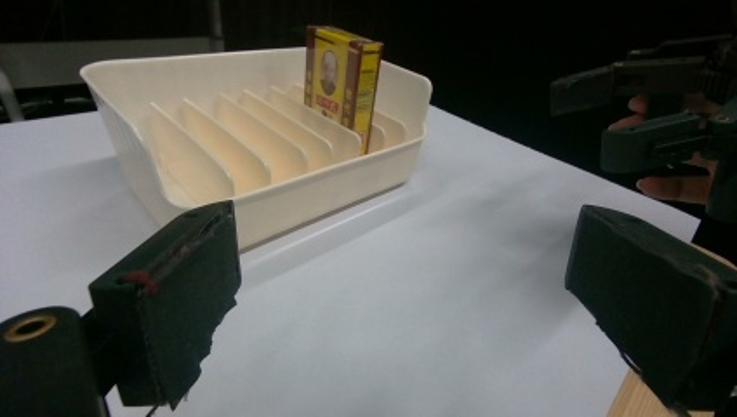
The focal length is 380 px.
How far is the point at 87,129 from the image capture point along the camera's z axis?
1.209 feet

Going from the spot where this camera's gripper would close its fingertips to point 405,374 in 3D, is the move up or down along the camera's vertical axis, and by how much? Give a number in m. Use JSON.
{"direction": "down", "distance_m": 0.080}

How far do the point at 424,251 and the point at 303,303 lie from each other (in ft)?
0.333

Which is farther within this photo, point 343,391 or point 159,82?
point 159,82

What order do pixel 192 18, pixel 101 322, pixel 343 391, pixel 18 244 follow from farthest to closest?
pixel 192 18
pixel 18 244
pixel 343 391
pixel 101 322

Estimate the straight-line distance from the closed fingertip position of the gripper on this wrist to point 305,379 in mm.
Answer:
116

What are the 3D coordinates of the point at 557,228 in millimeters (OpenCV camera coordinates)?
(166, 17, 331)

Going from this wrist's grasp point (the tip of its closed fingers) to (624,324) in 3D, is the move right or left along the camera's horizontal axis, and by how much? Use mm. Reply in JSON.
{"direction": "right", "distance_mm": 42}

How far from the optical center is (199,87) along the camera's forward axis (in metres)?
0.304

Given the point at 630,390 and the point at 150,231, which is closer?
the point at 630,390

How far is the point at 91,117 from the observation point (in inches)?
15.44

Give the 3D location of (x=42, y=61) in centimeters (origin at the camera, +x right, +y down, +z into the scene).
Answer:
(-117.1, -53.0, 134.6)

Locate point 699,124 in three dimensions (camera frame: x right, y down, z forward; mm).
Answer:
(158, -41, 179)

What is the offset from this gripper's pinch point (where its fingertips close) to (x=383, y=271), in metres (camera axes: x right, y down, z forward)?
(0.000, 0.035, 0.145)

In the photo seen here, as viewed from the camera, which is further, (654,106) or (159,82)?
(159,82)

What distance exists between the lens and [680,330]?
2.44 inches

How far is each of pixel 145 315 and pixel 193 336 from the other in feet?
0.057

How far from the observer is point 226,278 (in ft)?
0.296

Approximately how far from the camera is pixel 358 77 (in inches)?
10.45

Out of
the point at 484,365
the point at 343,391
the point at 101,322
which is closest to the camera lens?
the point at 101,322

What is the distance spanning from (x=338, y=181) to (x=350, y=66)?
8.1 centimetres

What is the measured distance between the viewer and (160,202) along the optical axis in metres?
0.216

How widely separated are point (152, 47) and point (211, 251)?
5.994 ft

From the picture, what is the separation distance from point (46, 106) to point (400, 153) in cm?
206.5

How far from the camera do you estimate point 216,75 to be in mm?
311

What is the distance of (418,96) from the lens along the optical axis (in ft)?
1.098
